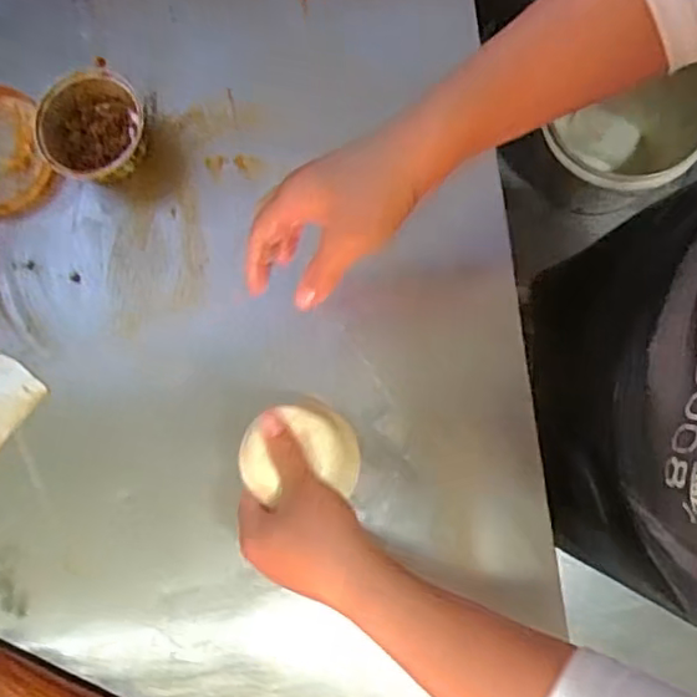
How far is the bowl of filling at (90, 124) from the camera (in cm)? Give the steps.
Opposite edges: (96, 67), (96, 182)
True size ≈ 8.6 cm
Apparent size = 182 − 67 = 115 px
Focal length ≈ 710 px
Distance from the camera = focal length × true size ÷ apparent size = 710 × 8.6 ÷ 115 = 53.1 cm
